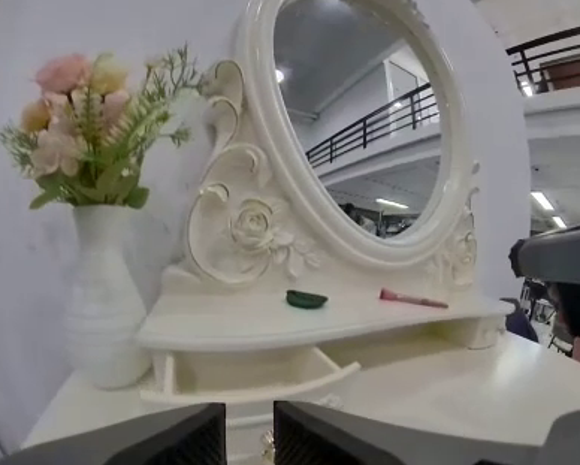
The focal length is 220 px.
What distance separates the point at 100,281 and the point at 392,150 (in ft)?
16.37

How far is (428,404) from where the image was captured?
223 millimetres

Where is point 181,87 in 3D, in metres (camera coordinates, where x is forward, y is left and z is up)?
(0.180, 0.090, 0.136)

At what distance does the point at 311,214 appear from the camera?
33.2 centimetres

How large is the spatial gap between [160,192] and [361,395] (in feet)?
1.27

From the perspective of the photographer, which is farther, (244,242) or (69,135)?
(244,242)

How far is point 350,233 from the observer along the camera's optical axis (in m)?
0.36

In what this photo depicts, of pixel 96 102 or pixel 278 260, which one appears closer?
pixel 96 102

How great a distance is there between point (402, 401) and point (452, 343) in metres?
0.28

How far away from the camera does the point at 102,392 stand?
15.1 cm

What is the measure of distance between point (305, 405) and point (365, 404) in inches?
7.90

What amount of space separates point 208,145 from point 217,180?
0.06 meters

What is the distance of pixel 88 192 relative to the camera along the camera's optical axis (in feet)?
0.52

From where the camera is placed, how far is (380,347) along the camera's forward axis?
0.37 meters

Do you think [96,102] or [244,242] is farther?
[244,242]

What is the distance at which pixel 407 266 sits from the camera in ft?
1.36

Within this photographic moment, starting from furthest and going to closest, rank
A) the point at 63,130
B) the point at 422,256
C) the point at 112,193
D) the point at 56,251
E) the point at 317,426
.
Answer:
the point at 422,256 > the point at 56,251 > the point at 112,193 > the point at 63,130 > the point at 317,426

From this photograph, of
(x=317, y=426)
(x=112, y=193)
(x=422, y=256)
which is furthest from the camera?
(x=422, y=256)

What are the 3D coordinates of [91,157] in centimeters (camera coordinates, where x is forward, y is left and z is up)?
(14.5, 15.7, 7.2)

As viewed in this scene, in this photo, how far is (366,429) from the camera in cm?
5.5

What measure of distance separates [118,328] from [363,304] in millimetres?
319

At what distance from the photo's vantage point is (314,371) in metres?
0.20

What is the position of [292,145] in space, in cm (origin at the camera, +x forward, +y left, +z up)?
(31.7, -0.5, 12.0)
